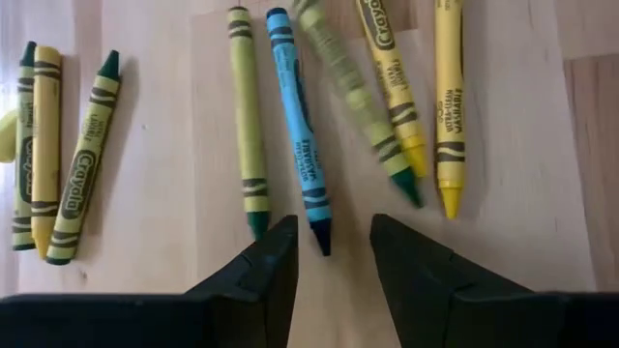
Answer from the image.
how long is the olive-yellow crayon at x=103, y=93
3.4 in

